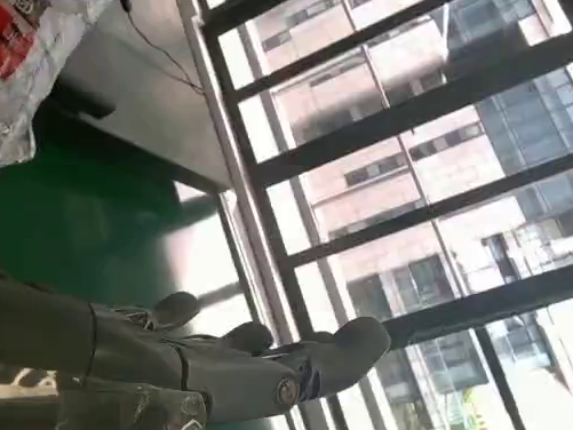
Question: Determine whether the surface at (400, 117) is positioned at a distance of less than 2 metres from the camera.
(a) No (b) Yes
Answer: a

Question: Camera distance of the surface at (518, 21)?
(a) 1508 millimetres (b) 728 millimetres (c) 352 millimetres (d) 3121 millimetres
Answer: d

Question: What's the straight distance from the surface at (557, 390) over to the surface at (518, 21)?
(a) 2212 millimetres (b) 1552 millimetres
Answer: a

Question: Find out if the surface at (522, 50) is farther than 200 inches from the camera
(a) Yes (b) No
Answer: b

